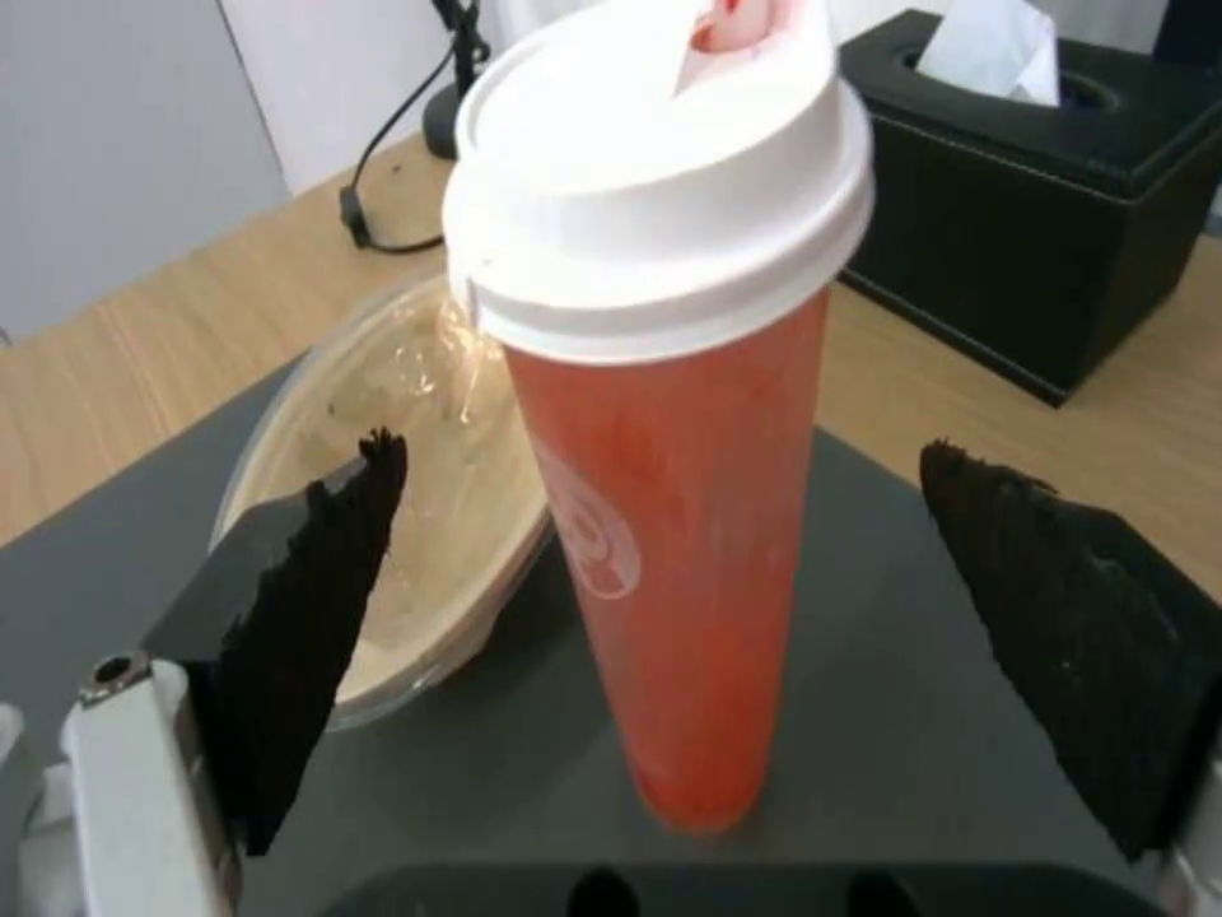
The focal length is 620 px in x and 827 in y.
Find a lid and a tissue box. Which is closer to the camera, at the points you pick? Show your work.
Lid: at (656, 195), depth ≈ 10.0 cm
Tissue box: at (1032, 231), depth ≈ 30.6 cm
Compare the depths: 10.0 < 30.6
Closer to the camera: lid
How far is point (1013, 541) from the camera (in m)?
0.09
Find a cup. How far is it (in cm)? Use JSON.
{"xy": [651, 237], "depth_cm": 10.0}
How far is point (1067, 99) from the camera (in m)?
0.34
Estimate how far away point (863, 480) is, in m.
0.31
